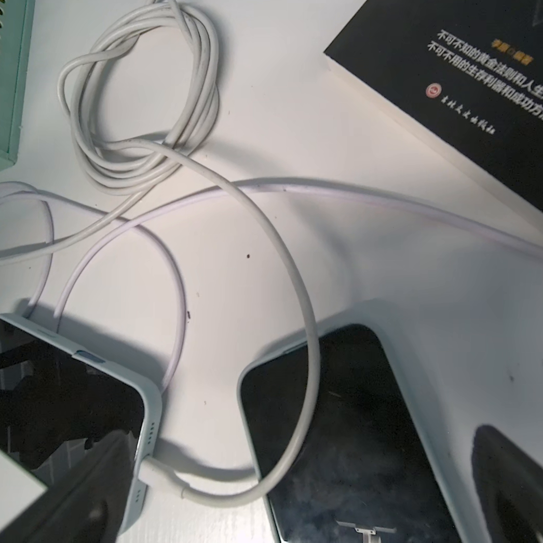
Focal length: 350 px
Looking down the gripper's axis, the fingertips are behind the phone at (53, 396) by 7.9 cm.
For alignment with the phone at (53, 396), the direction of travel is left.
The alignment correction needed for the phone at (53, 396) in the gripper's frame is 13.9 cm left and 7.6 cm down.
